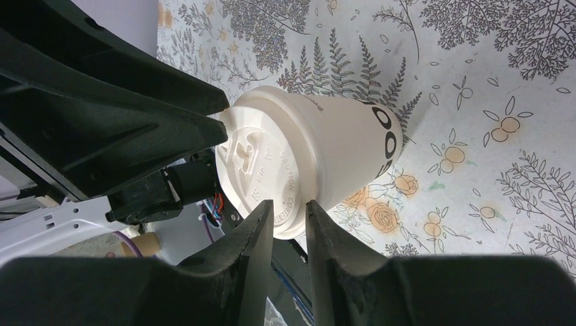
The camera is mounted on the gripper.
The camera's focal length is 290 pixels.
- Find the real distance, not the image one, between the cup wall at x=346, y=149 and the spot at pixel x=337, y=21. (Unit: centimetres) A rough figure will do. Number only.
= 14
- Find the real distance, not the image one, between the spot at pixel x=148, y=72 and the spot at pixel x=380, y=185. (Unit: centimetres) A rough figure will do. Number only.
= 19
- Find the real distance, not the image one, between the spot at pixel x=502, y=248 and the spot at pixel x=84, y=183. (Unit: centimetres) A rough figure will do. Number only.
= 25
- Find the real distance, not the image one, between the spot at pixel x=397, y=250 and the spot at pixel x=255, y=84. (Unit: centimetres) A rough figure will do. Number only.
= 24
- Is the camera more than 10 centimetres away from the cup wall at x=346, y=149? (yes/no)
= Yes
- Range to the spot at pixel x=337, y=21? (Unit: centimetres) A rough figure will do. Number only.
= 25
